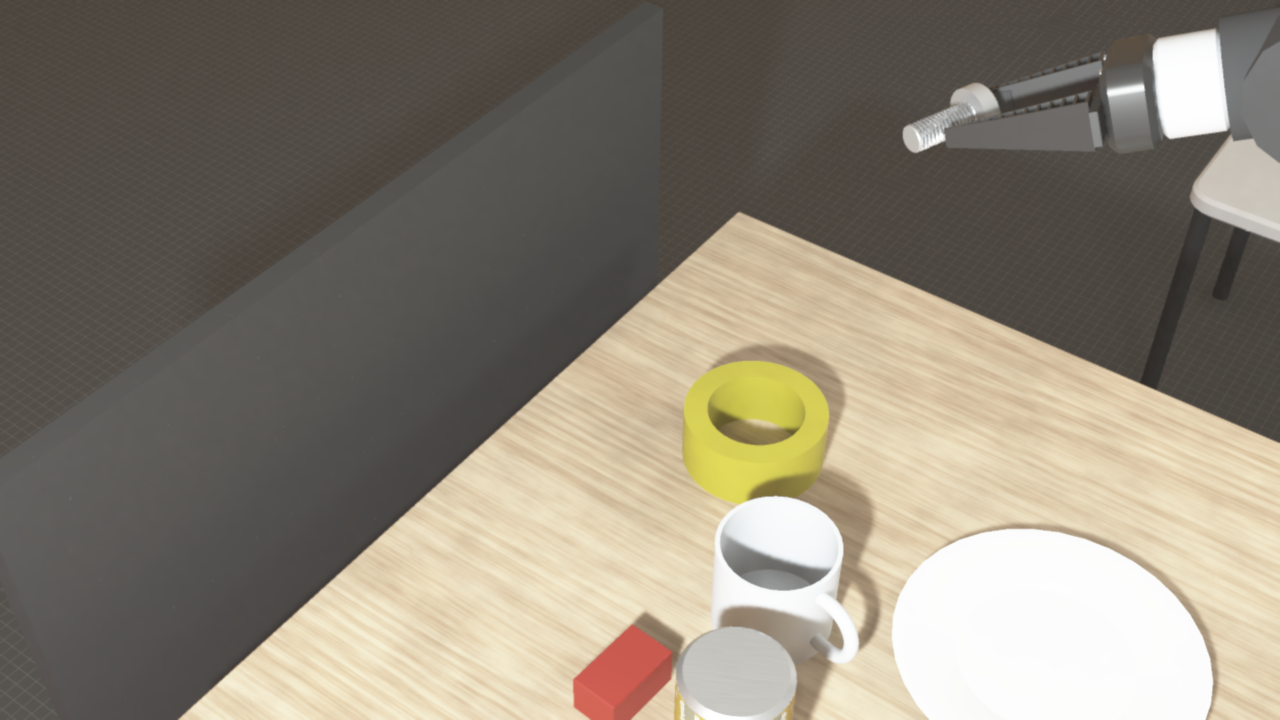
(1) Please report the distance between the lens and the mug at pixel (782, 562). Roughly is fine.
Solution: About 1132 mm.
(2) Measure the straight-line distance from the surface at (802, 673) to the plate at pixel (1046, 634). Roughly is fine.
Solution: About 178 mm.
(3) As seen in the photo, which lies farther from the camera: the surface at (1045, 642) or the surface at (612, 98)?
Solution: The surface at (612, 98).
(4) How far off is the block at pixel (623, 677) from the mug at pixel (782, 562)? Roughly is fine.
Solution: About 165 mm.
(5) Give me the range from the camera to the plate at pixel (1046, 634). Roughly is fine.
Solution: About 1098 mm.
